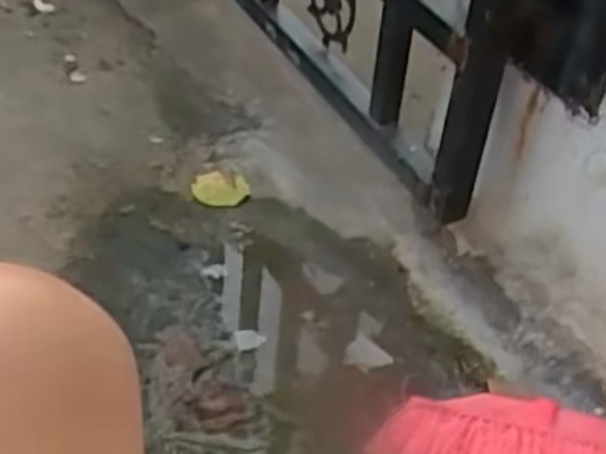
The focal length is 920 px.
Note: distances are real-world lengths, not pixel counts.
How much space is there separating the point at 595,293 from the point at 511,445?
19.0 centimetres

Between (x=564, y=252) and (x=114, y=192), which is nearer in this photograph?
(x=564, y=252)

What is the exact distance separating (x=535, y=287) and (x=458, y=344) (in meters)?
0.111

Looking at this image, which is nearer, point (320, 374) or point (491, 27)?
point (491, 27)

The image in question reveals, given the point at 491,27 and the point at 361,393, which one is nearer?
the point at 491,27

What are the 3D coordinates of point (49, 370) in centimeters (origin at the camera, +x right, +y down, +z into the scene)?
(-10.0, 5.7, 36.7)

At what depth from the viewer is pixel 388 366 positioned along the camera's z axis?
3.395 feet

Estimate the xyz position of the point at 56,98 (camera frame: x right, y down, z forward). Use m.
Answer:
(-0.361, -0.188, 1.352)

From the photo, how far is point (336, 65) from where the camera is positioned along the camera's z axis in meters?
1.267

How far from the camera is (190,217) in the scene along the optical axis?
1180mm

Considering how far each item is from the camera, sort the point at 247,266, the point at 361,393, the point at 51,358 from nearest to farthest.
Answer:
1. the point at 51,358
2. the point at 361,393
3. the point at 247,266

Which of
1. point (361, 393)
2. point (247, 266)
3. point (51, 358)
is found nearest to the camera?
point (51, 358)

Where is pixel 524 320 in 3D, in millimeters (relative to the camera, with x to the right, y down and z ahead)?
(260, 109, 1066)

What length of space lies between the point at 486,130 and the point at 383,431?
345 mm

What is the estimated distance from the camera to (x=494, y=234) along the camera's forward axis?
1.107 metres

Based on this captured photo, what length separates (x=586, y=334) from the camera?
39.03 inches

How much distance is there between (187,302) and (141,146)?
0.321 meters

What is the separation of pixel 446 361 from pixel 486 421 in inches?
4.80

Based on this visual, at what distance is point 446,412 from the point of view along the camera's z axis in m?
0.944

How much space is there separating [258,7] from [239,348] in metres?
0.590

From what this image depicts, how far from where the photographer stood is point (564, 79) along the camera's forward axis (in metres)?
0.912

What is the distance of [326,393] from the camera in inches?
39.74

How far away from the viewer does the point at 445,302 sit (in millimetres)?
1096
